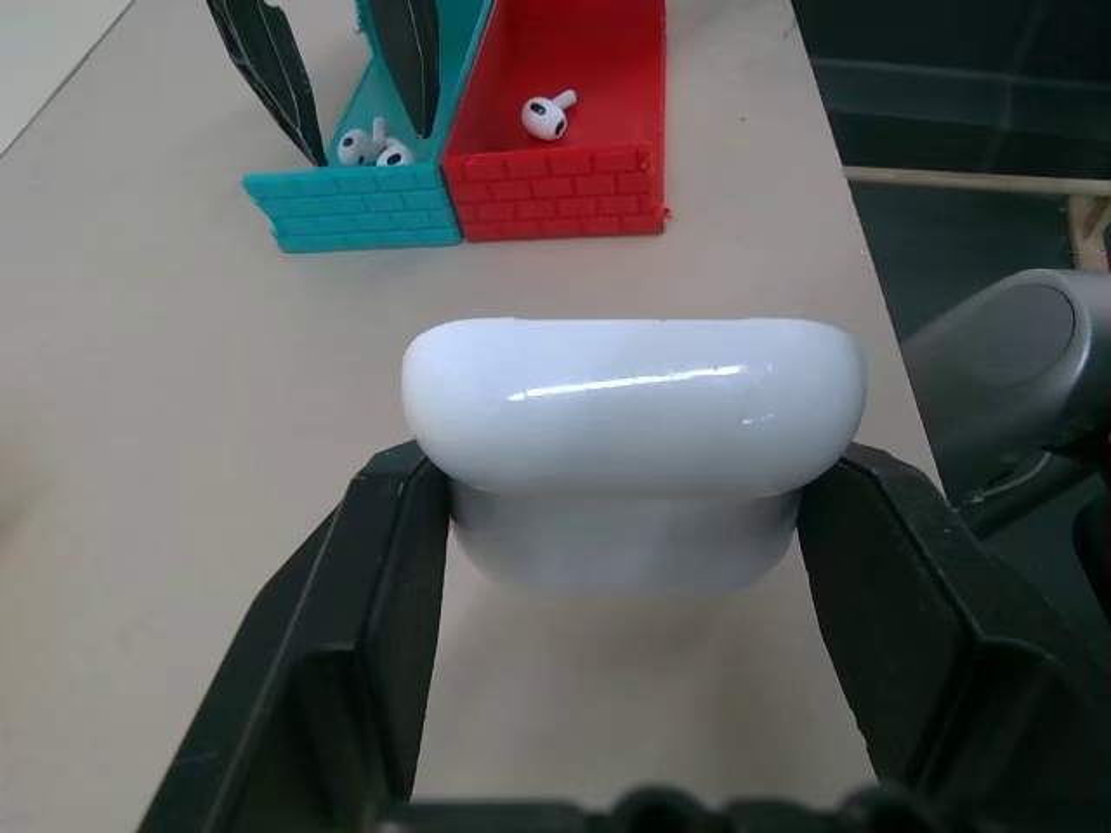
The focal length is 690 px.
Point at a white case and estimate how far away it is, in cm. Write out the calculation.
Pixel: (634, 443)
Opposite edges: (426, 455), (839, 455)
Size in pixels = 839 − 426 = 413 px
True size ≈ 4.7 cm
Depth = focal length × true size ÷ size in pixels = 690 × 4.7 ÷ 413 = 7.9 cm
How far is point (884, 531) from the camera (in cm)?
7.4
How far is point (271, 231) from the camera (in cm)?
26.1
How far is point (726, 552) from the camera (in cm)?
9.3
